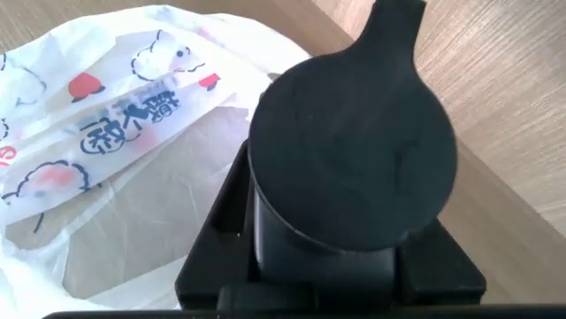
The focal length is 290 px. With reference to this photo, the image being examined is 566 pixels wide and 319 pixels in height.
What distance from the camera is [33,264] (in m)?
0.228

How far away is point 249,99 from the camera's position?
0.324 metres

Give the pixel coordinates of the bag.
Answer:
(105, 133)

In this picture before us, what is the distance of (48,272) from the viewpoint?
0.223 m
